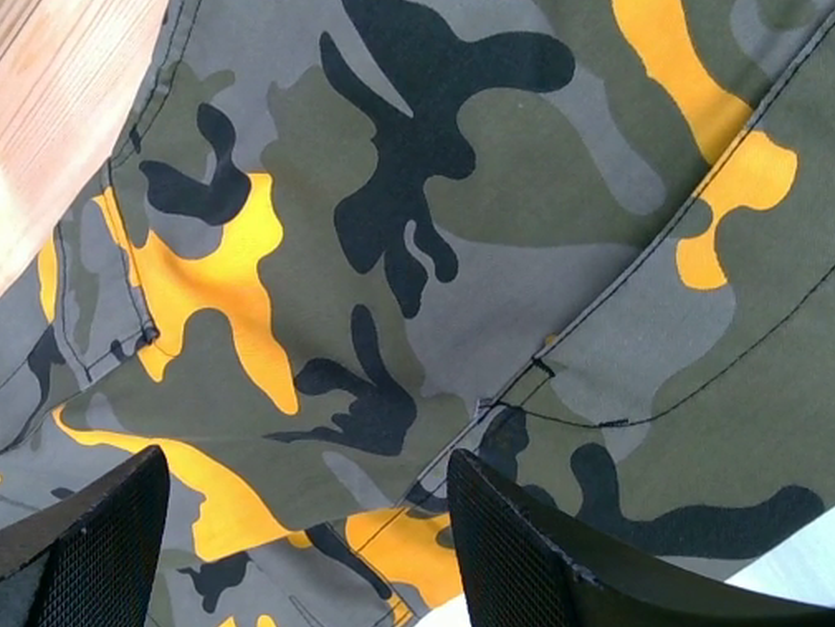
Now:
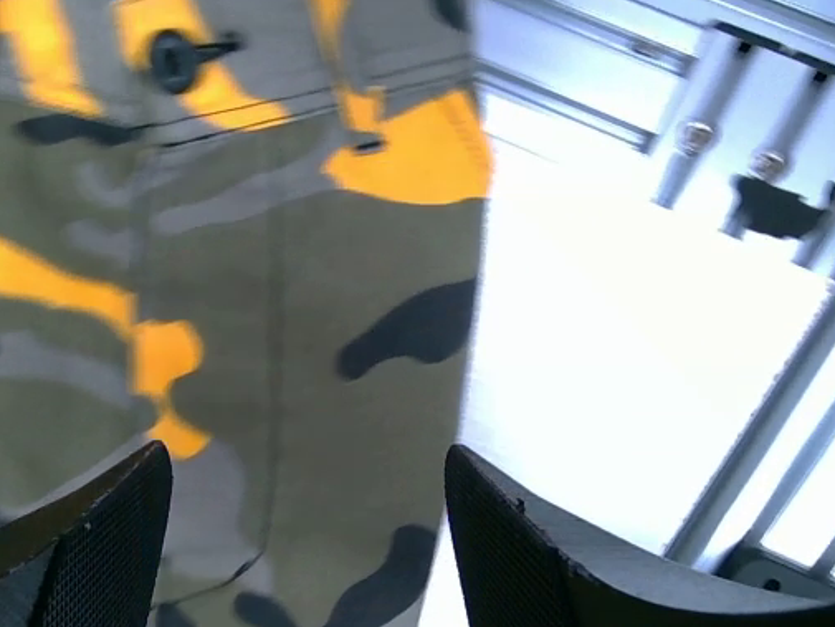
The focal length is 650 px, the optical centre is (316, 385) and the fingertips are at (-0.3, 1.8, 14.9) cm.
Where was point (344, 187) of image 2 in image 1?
out of view
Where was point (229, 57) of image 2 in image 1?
out of view
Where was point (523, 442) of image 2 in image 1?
out of view
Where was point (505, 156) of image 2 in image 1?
out of view
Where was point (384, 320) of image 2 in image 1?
out of view
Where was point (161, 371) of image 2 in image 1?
[730, 190]
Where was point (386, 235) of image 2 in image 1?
out of view
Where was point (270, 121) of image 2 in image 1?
out of view
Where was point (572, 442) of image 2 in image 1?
out of view
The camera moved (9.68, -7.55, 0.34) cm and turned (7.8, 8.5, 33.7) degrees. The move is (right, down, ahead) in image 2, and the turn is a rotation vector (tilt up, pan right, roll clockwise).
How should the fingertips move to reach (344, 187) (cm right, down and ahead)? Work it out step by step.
Match in image 1: out of view, so can't triangulate
Depth by eye ~ 20.5 cm
Right of the camera = (x - centre x) * depth / focal length = (344 - 316) * 20.5 / 650 = 0.9 cm
Down from the camera = (y - centre y) * depth / focal length = (187 - 385) * 20.5 / 650 = -6.2 cm
From the fingertips = (right, down, depth) - fingertips = (0.9, -6.2, 20.5) - (-0.3, 1.8, 14.9) = (1.2, -8.0, 5.6) cm
Between the fingers? no
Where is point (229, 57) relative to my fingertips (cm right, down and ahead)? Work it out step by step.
Match in image 1: out of view, so can't triangulate
Depth by eye ~ 19.3 cm
Right of the camera = (x - centre x) * depth / focal length = (229 - 316) * 19.3 / 650 = -2.6 cm
Down from the camera = (y - centre y) * depth / focal length = (57 - 385) * 19.3 / 650 = -9.7 cm
From the fingertips = (right, down, depth) - fingertips = (-2.6, -9.7, 19.3) - (-0.3, 1.8, 14.9) = (-2.3, -11.5, 4.4) cm
Between the fingers? no
